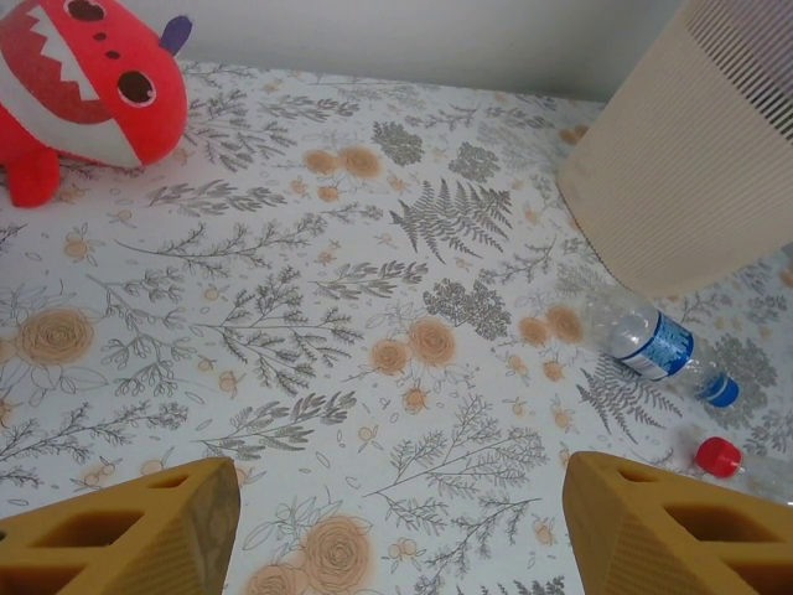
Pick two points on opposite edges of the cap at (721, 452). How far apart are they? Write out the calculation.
Actual size ≈ 3.1 cm
Opposite edges: (711, 473), (727, 441)
Apparent size = √((727 - 711)² + (473 - 441)²) = 36 px
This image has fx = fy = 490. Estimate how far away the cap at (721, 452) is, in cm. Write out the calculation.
Depth = focal length × actual size / apparent size = 490 × 3.1 / 36 = 42.2 cm
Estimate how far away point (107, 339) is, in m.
0.312
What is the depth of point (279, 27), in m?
0.510
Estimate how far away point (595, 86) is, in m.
0.736
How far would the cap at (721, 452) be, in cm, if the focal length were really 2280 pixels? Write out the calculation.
Depth = focal length × actual size / apparent size = 2280 × 3.1 / 36 = 196.3 cm
